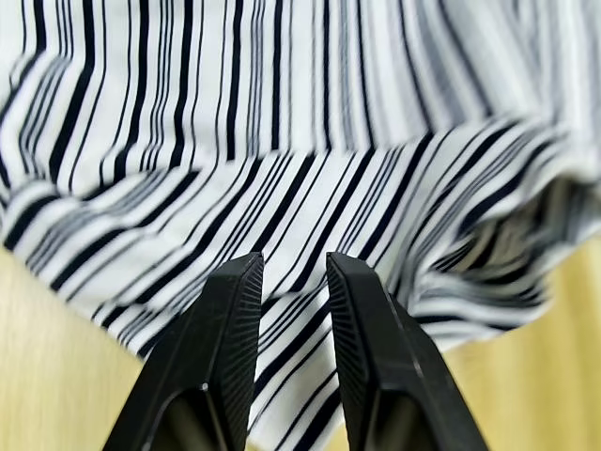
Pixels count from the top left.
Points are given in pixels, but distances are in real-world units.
I want to know how far the spot at pixel (486, 45) is from the spot at pixel (93, 318). Reply in plain English.
Answer: Approximately 20.4 cm.
Report the depth value at the spot at pixel (277, 202). Reply in plain English.
Answer: Roughly 12.4 cm.
Estimate how far from the lens the spot at pixel (384, 183) is. Reply in plain English.
Answer: Around 12.9 cm.
What is the Euclidean distance between the spot at pixel (277, 202) and the spot at pixel (94, 48)? Reply in plain English.
Answer: It's about 10.0 cm.
Check: the spot at pixel (486, 45) nearer than 7 cm to camera?
Answer: Nope
Does the spot at pixel (102, 135) sit beyond the 29 cm mark from the camera?
Answer: Nope
Guess how far the spot at pixel (193, 320) is from the lens. Reply in plain English.
Answer: 6.3 cm.
